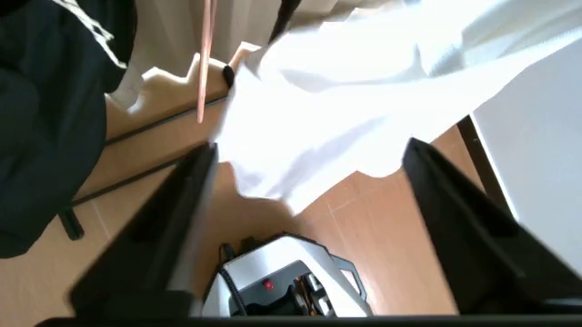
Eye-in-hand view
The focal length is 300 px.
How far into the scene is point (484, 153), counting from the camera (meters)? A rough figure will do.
around 1.5 meters
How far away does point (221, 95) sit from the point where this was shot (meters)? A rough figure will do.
around 1.3 meters
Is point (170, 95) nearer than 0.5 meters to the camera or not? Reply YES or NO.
NO
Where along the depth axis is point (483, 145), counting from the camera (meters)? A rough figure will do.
around 1.5 meters
